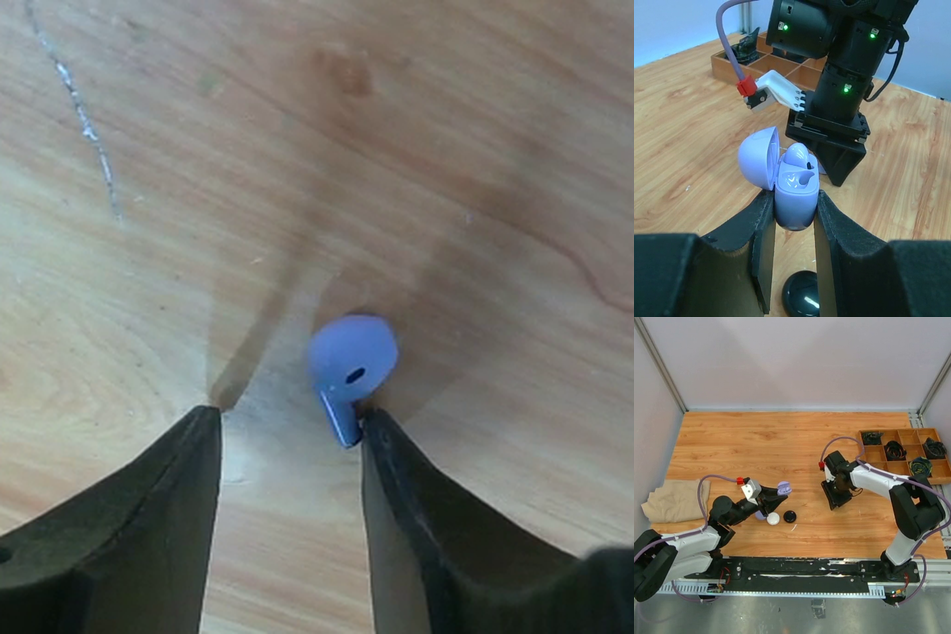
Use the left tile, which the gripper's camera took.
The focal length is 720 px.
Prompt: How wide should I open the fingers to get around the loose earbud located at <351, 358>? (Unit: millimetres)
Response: Just about 15 mm.

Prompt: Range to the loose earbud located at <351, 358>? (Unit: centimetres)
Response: It's 13.6 cm away.

